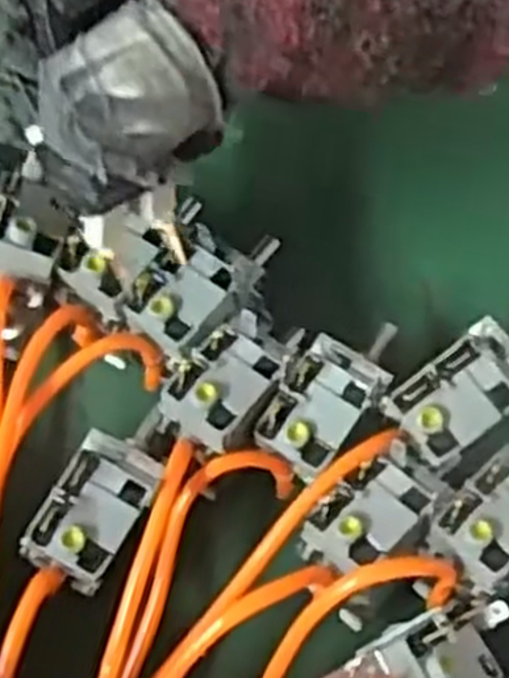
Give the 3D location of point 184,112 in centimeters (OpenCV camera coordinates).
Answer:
(-1.6, -5.4, 24.1)

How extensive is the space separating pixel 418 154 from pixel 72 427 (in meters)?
0.153

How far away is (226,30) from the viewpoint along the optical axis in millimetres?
233

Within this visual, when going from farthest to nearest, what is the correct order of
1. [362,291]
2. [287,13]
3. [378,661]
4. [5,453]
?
[362,291] → [5,453] → [378,661] → [287,13]

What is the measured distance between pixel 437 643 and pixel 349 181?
0.552ft

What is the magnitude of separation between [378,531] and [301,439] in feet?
0.108

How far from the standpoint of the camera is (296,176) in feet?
1.173

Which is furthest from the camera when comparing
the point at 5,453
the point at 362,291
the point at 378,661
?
the point at 362,291

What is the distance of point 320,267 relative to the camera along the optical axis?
34.9cm

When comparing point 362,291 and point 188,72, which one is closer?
point 188,72

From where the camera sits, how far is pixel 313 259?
0.349m

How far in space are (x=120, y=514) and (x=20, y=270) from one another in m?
0.076

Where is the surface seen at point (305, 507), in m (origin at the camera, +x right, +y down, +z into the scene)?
(0.014, 0.046, 0.275)

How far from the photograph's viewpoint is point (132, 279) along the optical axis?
29.3cm

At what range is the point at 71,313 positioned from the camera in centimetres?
29.8

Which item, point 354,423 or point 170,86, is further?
point 354,423

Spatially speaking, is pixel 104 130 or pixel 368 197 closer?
pixel 104 130

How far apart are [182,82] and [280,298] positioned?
0.121 m

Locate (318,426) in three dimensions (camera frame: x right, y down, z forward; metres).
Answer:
(0.018, 0.024, 0.282)

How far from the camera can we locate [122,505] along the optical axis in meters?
0.274

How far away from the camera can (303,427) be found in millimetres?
280

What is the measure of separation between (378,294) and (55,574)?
0.144 metres

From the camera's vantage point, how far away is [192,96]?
0.239m
